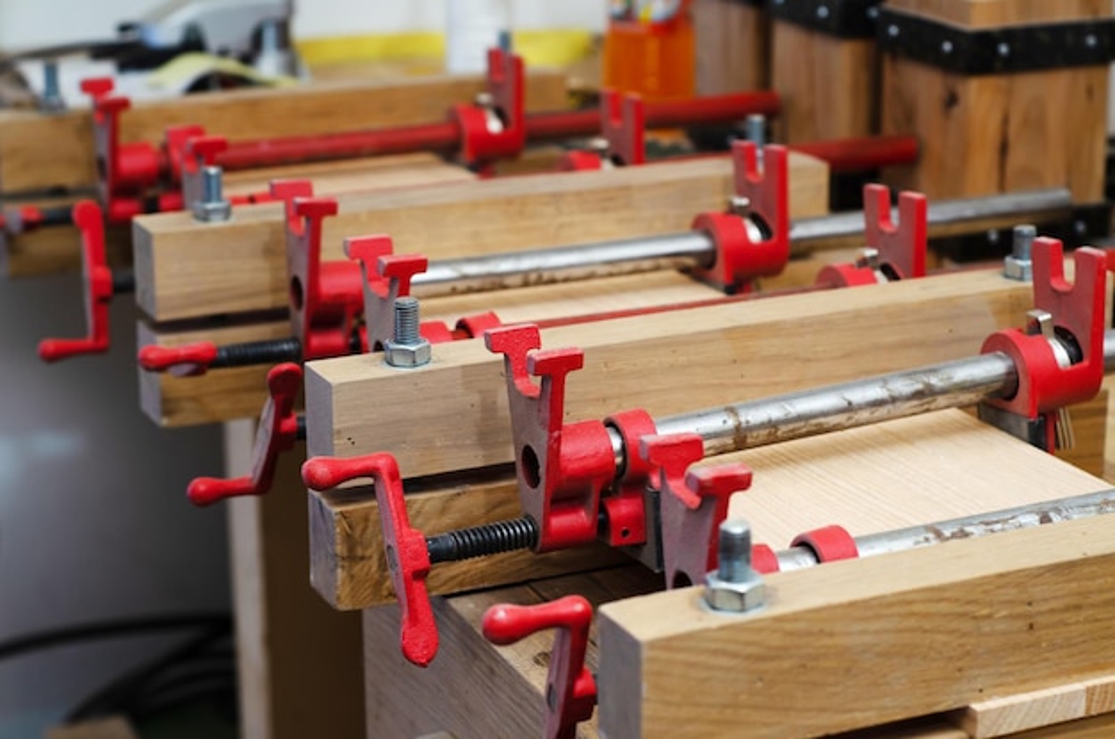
Q1. Ranking the red clamp head seen at <551, 440> and the metal pipe seen at <681, 248> by distance from the camera, which comes out farther? Return JSON.
A1. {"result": "metal pipe"}

Q2. Ranking pixel <952, 64> and the wooden plank seen at <654, 364> by distance from the camera, which comes out farther? Return JSON.
A2. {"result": "pixel <952, 64>"}

Q3. Ranking pixel <161, 248> and pixel <823, 497> by distance from the camera, which comes out farther? Return JSON.
A3. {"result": "pixel <161, 248>"}

Q4. Depth reading at pixel <973, 321> (m)? Return JSON.
A4. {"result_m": 2.0}

Q5. Estimate the real-world distance between the wooden plank seen at <654, 364> and the red clamp head seen at <551, 440>. Answer in m. Return JSON.
A5. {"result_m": 0.2}

Q6. how far away is pixel <161, 248> from the metal pipe seen at <681, 248>
Answer in m. Return JSON.
A6. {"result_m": 0.4}

